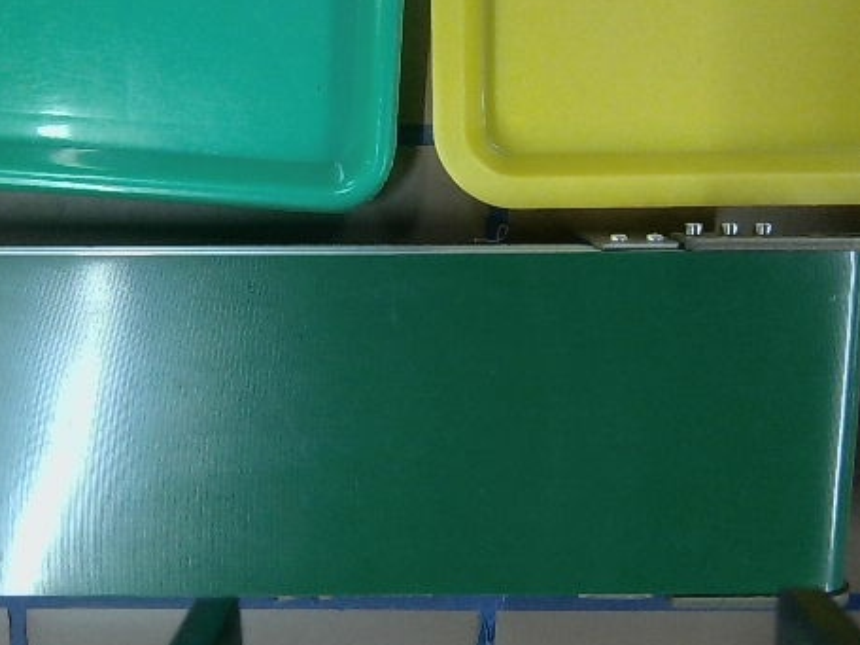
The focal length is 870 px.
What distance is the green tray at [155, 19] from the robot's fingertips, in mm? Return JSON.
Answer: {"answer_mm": 335}
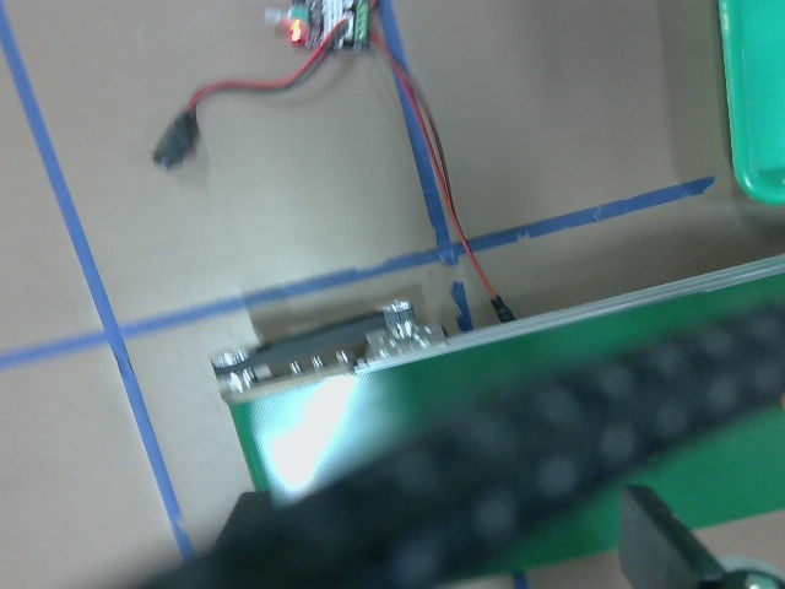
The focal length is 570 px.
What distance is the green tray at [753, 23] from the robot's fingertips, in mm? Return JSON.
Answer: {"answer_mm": 380}
